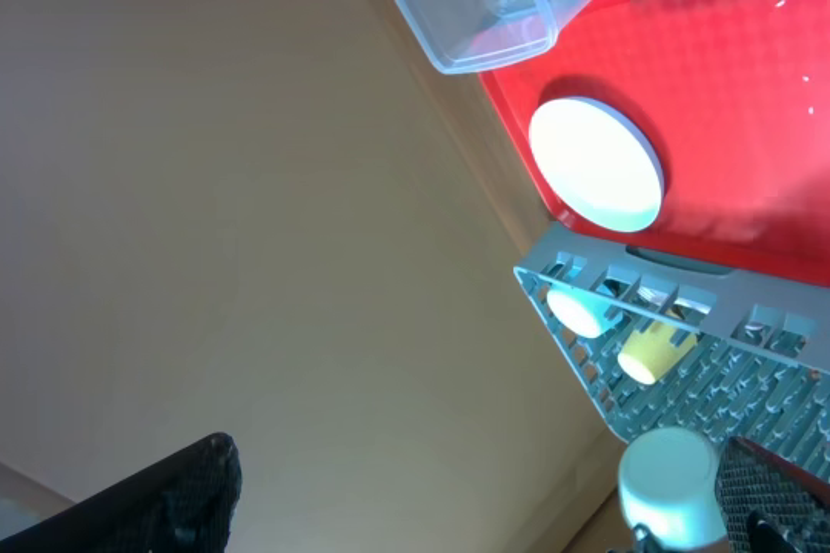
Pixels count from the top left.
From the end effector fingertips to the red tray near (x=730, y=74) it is 0.409 m.
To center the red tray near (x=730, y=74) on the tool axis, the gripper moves 0.198 m to the right and 0.053 m up.
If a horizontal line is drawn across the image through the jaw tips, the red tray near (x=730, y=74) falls above it.
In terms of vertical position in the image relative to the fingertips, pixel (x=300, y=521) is further down.
